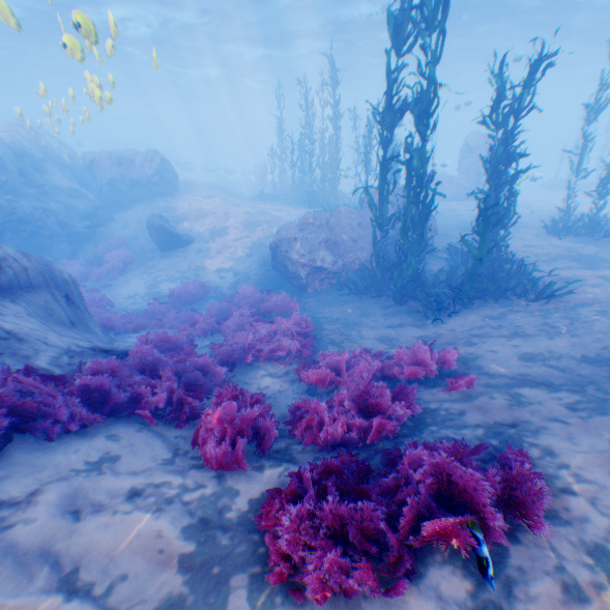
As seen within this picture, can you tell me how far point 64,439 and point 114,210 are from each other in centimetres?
1994

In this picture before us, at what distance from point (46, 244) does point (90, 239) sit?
2.07 meters

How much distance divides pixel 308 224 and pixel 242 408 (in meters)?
9.85

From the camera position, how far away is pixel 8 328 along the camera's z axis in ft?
17.2

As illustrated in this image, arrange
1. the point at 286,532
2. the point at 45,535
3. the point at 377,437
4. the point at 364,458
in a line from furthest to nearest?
the point at 377,437, the point at 364,458, the point at 45,535, the point at 286,532

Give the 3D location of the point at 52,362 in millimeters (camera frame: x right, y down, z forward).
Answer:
(-3674, 853, 4915)

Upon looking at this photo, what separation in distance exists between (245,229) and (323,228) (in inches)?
218

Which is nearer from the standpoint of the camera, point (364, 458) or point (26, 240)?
point (364, 458)

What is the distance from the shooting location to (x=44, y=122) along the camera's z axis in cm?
5366

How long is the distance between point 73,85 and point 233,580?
6166 cm

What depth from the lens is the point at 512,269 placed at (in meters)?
9.67

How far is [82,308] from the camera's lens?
792 centimetres

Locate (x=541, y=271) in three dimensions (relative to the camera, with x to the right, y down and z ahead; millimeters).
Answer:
(6897, -954, 9500)

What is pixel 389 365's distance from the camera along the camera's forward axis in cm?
607

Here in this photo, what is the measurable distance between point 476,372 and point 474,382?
709 mm

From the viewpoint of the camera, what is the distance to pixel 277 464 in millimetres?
3642

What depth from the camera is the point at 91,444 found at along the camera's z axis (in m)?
3.64

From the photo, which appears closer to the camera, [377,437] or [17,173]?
[377,437]

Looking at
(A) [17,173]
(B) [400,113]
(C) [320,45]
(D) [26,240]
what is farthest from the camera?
(C) [320,45]

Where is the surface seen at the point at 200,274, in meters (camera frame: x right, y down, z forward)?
(-4.51, -1.28, 14.52)

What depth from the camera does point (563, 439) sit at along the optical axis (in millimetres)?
3752

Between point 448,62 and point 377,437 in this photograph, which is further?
point 448,62

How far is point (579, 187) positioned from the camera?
1156 inches
